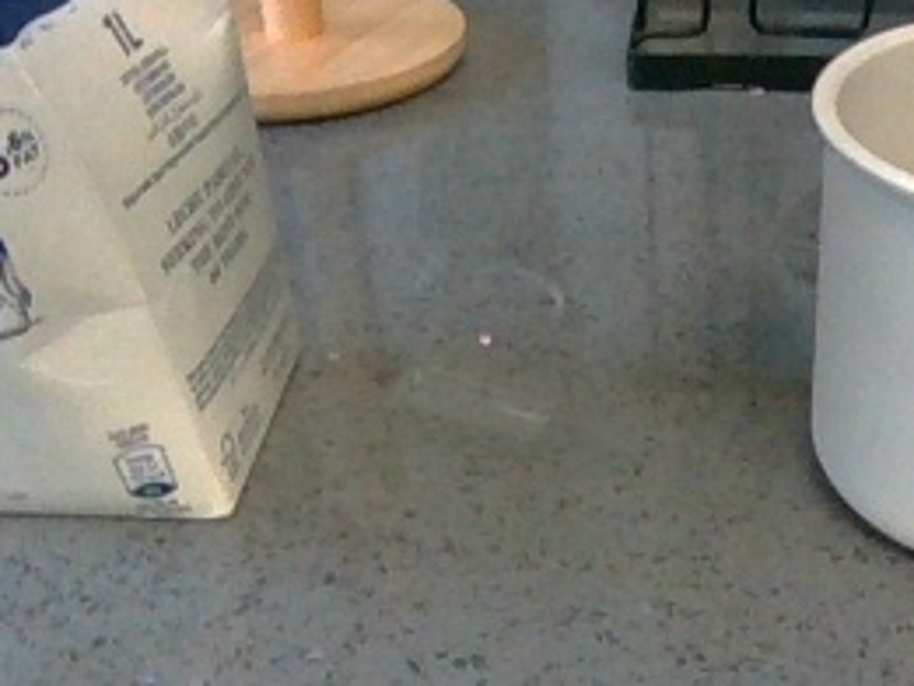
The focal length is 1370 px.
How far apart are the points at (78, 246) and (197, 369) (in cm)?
3.6
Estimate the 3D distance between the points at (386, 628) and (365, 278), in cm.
14.9
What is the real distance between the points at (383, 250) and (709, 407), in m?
0.130
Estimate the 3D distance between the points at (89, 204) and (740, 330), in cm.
16.8
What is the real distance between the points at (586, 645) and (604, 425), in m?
0.076
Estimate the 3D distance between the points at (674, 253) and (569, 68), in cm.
17.6
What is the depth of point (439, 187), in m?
0.440
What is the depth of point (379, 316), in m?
0.375
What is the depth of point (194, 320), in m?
0.280
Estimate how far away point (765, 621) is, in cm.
27.2
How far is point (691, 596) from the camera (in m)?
0.279
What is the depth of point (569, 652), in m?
0.266
